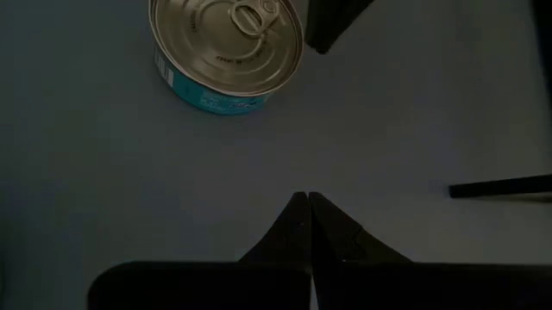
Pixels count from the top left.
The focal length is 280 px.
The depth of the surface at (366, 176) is 21.1 cm.
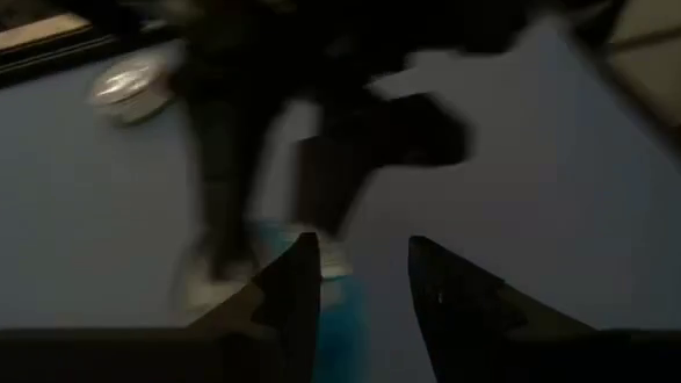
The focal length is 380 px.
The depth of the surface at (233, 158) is 12.6 cm.
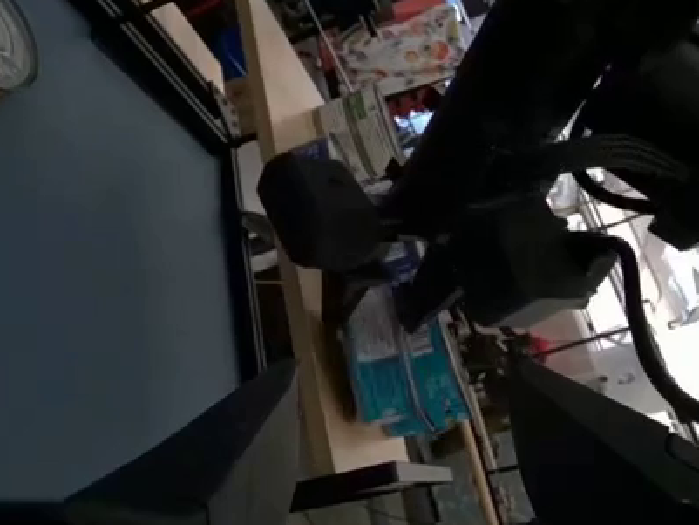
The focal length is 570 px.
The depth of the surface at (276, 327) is 65.0 cm.
